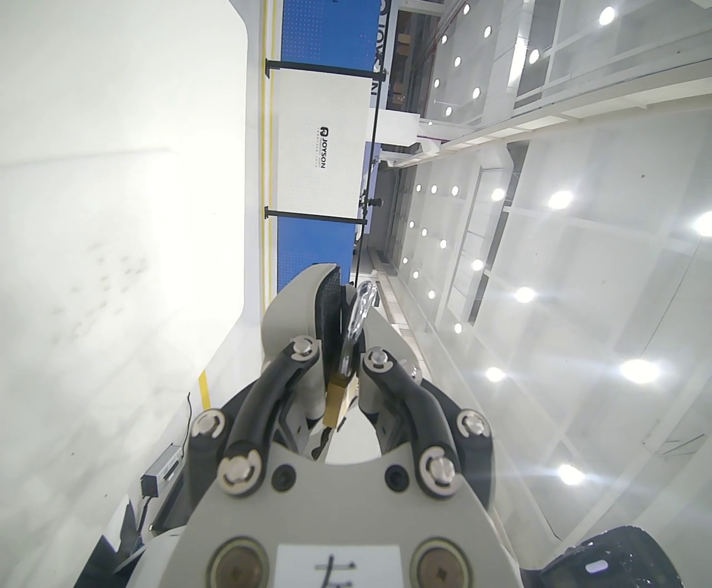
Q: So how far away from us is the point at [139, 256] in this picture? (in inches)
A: roughly 10.9 in
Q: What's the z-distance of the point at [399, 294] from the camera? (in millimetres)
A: roughly 12236 mm
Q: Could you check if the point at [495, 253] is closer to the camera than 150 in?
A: no
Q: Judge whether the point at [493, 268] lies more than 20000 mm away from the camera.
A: no
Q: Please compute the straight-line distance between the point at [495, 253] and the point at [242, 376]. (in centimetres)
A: roughly 891.0 cm
